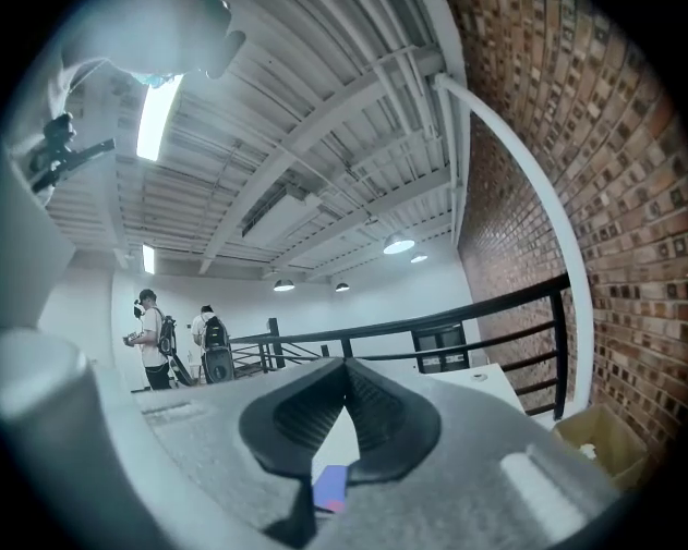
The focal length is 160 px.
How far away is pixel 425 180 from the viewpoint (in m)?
2.45

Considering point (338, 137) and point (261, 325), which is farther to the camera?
point (261, 325)

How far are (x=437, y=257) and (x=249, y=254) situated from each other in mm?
6025

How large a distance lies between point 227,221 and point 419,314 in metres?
6.09

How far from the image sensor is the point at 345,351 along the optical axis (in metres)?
1.22

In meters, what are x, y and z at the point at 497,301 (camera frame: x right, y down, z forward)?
(0.829, 0.138, 0.691)

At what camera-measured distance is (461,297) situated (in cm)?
495.6

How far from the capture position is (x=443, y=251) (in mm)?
5332

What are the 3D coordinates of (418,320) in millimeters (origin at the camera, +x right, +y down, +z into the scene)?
(452, 279, 937)

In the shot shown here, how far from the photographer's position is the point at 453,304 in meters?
5.10

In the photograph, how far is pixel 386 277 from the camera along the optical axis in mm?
6178

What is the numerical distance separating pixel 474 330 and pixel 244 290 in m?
7.82

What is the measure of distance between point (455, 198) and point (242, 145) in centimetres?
319.5

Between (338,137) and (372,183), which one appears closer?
(338,137)

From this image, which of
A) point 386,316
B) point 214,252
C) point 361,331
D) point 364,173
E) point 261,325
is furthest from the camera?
point 386,316

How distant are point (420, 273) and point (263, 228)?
17.155ft

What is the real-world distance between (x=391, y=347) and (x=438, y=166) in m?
5.99

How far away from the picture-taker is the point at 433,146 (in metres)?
1.85

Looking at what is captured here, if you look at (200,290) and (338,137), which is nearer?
(338,137)

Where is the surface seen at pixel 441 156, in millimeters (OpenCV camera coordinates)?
(1510, -1875, 2045)

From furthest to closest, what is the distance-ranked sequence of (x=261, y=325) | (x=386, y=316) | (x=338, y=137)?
(x=386, y=316)
(x=261, y=325)
(x=338, y=137)

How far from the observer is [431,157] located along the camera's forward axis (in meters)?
2.07

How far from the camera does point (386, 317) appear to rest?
6068 mm
